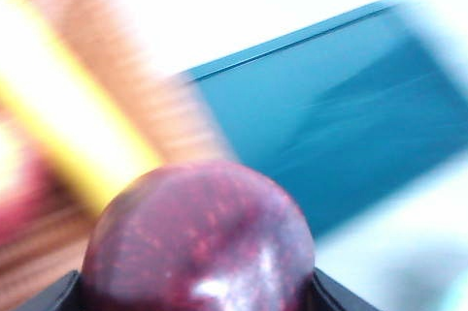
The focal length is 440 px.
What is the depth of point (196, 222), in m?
0.099
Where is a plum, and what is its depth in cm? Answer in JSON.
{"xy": [199, 262], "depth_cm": 9.4}
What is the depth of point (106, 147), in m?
0.245
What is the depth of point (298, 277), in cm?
10.3
